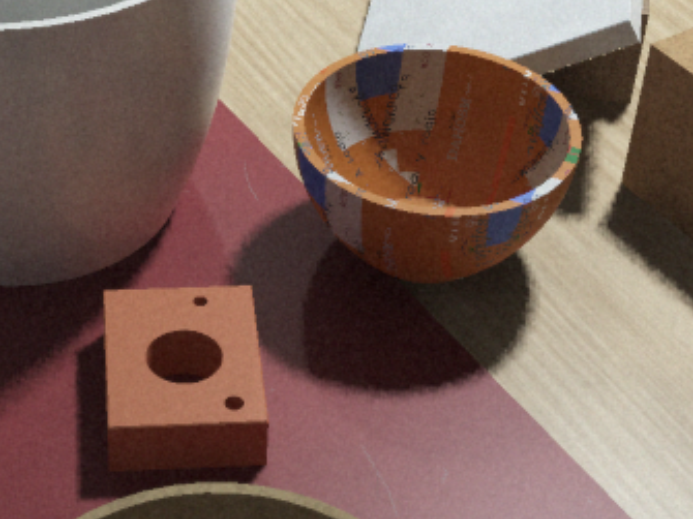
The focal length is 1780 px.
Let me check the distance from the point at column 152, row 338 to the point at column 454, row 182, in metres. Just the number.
0.147

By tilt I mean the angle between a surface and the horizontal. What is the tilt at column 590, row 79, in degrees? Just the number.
90

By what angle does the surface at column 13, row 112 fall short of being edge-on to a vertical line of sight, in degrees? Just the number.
3

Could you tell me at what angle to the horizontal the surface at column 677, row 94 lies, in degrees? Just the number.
90

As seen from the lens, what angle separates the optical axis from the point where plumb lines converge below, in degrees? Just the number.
49

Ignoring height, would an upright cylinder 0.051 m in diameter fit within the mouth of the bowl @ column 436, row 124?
Yes.

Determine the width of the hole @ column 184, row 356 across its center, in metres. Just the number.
0.025

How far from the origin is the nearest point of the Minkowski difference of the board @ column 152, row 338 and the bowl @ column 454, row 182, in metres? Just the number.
0.035

